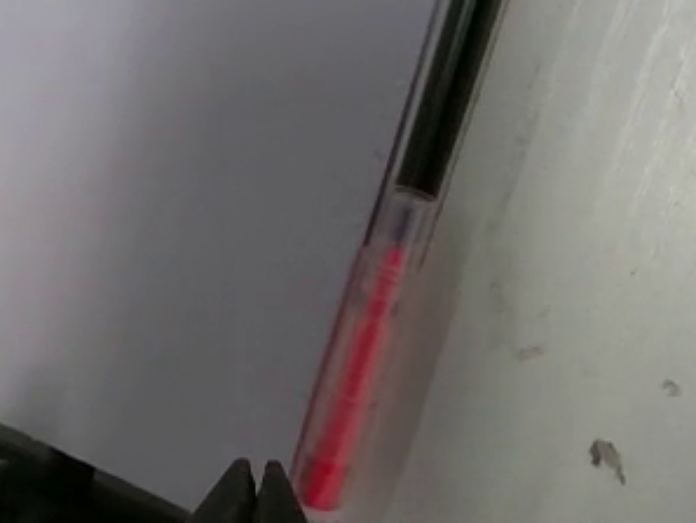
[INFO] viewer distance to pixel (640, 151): 5.1 inches
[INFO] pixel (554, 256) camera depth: 5.4 inches
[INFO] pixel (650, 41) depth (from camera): 5.0 inches
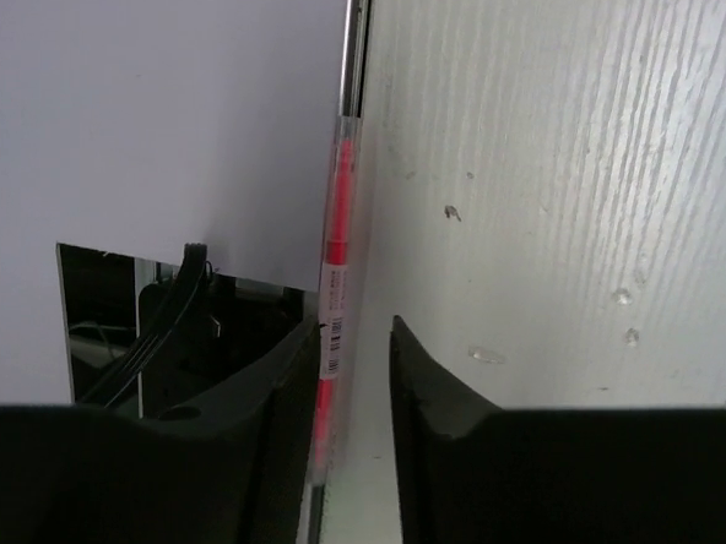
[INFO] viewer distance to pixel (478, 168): 6.5 inches
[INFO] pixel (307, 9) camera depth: 6.5 inches
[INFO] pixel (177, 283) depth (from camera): 7.8 inches
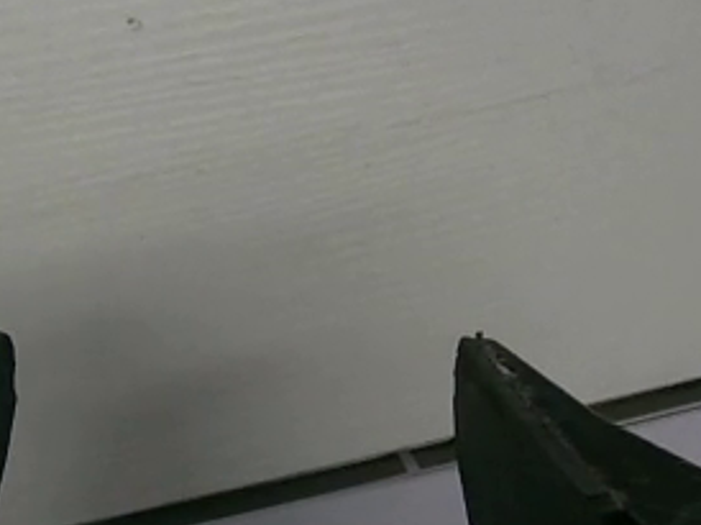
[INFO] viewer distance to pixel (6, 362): 5.8 inches
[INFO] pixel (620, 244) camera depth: 11.5 inches
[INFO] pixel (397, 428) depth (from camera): 11.5 inches
